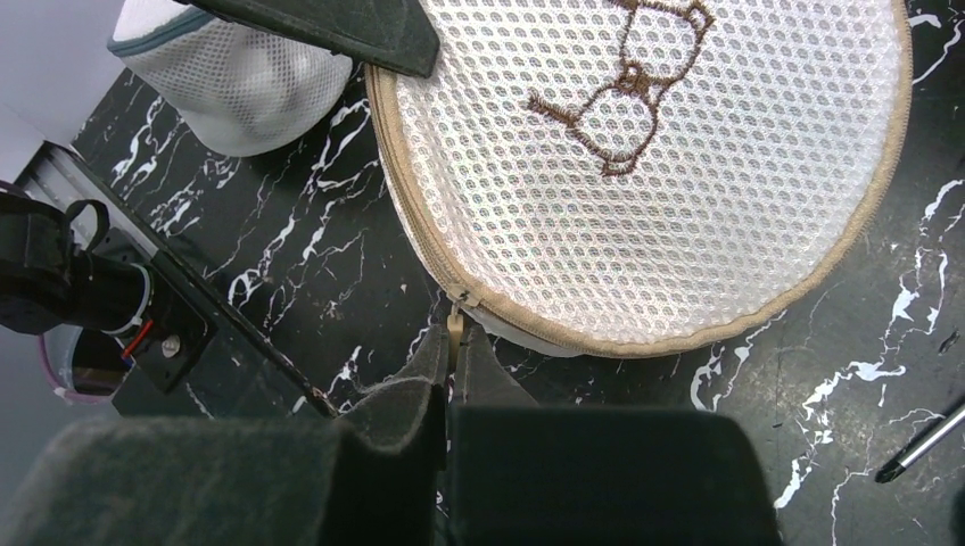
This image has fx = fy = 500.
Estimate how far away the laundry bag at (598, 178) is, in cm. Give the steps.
True size ≈ 15.2 cm
Endpoints: (388, 178), (890, 178)
Size in pixels = 890 - 388 = 502 px
Depth = focal length * true size / size in pixels = 500 * 15.2 / 502 = 15.1 cm
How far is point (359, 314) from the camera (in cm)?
36.3
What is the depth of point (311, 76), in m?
0.384
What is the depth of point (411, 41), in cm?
14.3
